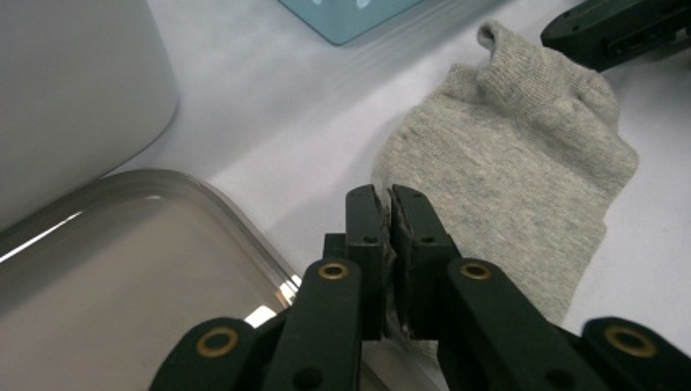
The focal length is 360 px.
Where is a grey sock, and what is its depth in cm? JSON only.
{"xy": [506, 163], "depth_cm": 12.0}
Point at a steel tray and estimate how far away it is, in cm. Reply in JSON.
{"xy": [123, 269], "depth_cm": 10.8}
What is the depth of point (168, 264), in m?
0.110
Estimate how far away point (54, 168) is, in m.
0.104
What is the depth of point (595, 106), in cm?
12.6
